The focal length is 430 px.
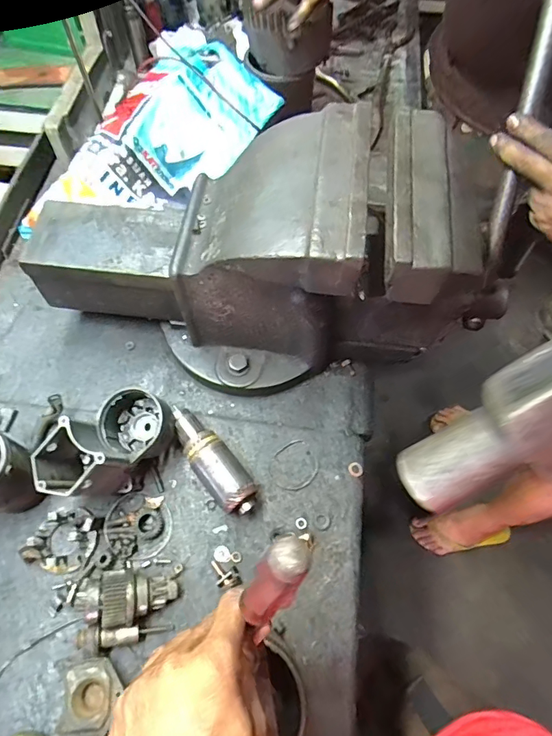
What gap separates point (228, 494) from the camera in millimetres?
484

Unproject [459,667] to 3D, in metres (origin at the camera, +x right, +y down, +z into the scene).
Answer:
(0.649, 1.062, 1.507)

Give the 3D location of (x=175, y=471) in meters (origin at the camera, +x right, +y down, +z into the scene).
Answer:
(-0.129, 0.133, 0.544)

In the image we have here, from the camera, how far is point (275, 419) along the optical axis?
57.4cm

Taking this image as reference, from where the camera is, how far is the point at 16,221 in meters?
0.681

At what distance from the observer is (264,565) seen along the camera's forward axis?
0.496 meters

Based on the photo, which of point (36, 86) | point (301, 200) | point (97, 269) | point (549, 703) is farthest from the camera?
point (549, 703)

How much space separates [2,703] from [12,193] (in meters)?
0.681

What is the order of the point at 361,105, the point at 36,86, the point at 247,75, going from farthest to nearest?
the point at 36,86
the point at 247,75
the point at 361,105

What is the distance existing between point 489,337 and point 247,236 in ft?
4.906

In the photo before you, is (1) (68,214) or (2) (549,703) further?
(2) (549,703)

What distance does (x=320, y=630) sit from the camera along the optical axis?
47.3 cm

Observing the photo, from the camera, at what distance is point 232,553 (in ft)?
1.631

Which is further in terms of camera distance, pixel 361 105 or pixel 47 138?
pixel 47 138

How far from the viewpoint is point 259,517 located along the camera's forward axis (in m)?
0.519

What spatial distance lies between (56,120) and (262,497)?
2.163ft

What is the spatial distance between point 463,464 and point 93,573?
46.8 centimetres

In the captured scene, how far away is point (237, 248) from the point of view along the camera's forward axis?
1.288 ft

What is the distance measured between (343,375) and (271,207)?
277mm

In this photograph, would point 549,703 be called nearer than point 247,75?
No

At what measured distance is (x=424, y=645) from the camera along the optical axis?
5.067ft

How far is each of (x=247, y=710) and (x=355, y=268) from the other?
310 millimetres

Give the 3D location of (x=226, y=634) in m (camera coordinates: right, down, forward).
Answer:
(-0.029, 0.157, 0.248)
